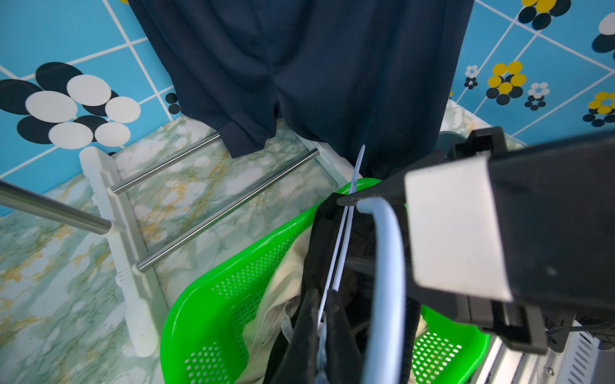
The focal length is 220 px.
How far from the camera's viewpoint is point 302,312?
0.257ft

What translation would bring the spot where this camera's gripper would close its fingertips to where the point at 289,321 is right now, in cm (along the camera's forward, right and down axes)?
(16.6, -3.4, 11.0)

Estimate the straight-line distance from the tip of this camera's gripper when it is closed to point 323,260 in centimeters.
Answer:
16.2

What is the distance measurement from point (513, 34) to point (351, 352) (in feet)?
2.242

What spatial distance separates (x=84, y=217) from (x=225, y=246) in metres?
0.197

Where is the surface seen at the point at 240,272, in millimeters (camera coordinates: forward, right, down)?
(308, -110, 123)

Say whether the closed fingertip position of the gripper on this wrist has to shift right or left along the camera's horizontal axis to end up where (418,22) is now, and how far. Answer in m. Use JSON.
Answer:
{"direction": "right", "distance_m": 0.094}

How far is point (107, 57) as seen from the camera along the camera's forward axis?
376 mm

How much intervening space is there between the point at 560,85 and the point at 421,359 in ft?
1.973

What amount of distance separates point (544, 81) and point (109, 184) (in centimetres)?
93.3

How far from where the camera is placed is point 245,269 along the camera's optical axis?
0.311 m

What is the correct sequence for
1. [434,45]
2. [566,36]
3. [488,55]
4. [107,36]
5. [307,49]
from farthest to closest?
1. [488,55]
2. [566,36]
3. [107,36]
4. [307,49]
5. [434,45]

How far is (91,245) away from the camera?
38.7cm

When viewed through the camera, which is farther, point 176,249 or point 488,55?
point 488,55

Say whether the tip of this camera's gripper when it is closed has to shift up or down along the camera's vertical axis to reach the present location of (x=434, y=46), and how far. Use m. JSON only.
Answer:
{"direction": "up", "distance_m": 0.175}

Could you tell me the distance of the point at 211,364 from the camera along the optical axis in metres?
0.284

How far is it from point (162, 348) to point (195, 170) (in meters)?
0.309

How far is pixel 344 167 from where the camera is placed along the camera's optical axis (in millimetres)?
434

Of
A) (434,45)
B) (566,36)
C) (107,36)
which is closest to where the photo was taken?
(434,45)

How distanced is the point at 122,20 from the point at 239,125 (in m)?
0.238

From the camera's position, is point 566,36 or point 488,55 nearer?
point 566,36

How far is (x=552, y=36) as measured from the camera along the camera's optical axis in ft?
1.418

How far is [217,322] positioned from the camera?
1.058 ft

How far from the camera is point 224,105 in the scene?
1.392 feet

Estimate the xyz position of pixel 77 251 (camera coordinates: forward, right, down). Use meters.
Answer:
(0.382, -0.426, 0.119)

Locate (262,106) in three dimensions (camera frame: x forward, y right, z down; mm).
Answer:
(398, -102, -130)

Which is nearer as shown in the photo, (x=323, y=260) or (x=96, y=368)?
(x=323, y=260)
